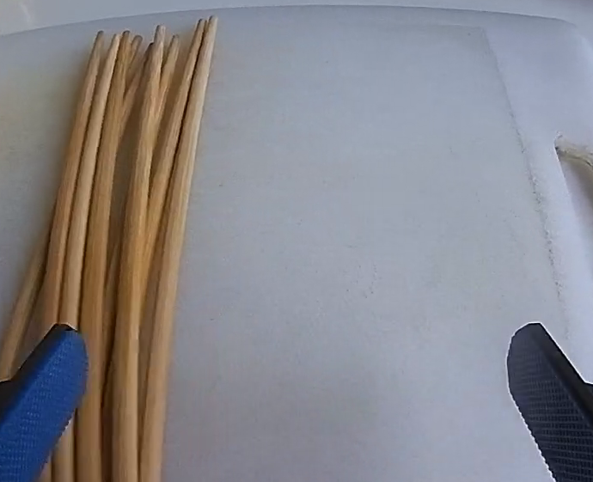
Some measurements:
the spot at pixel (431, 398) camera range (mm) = 147
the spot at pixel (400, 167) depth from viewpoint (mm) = 191
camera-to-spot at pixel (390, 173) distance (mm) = 189
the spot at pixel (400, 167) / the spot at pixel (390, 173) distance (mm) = 5
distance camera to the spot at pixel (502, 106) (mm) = 205
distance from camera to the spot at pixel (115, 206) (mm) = 180
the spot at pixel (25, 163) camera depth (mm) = 202
